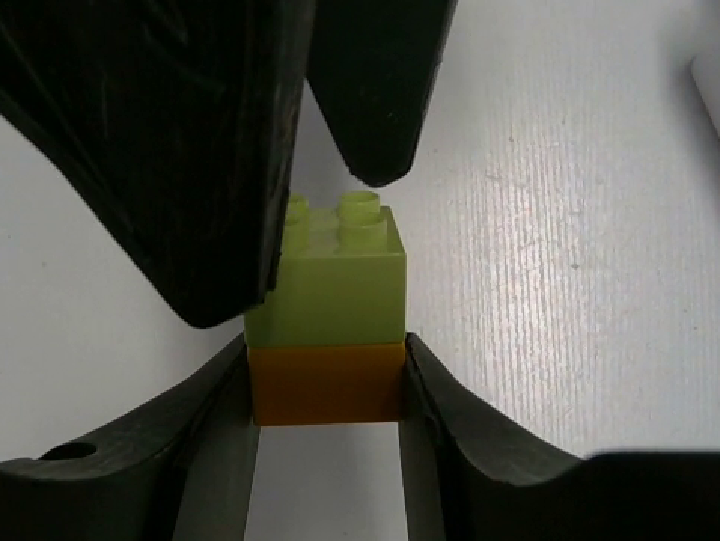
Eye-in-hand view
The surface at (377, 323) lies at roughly 4.6 inches from the camera.
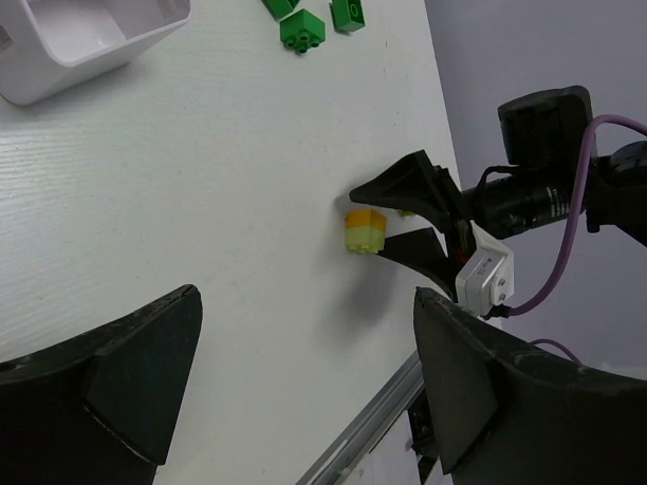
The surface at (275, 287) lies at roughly 14.7 inches from the camera.
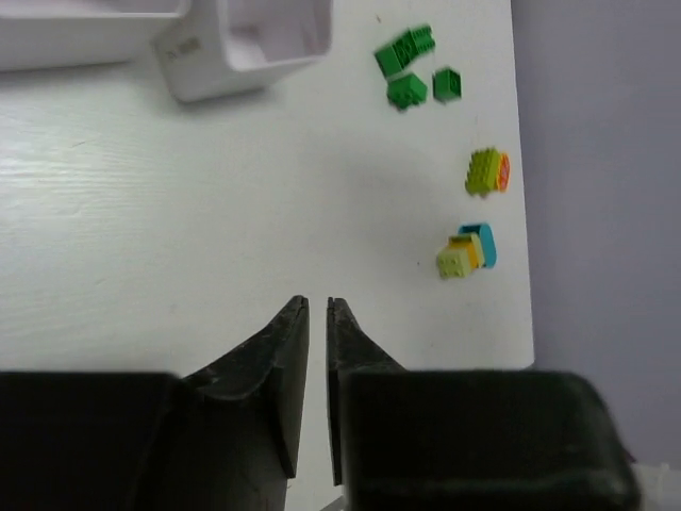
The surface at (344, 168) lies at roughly 16.1 inches from the camera.
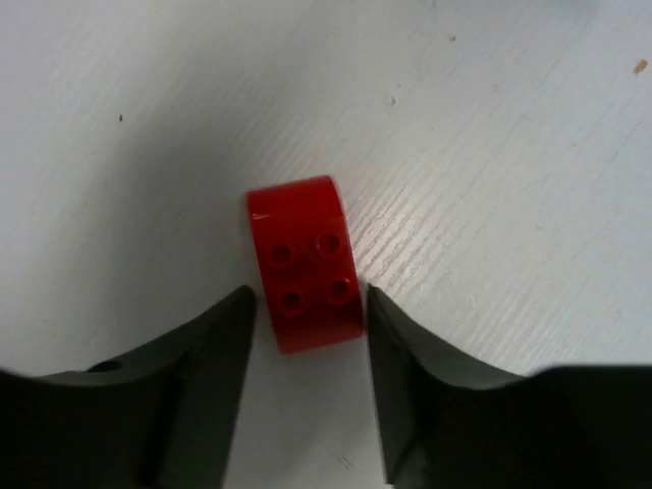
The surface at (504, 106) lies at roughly 6.1 inches from the camera.
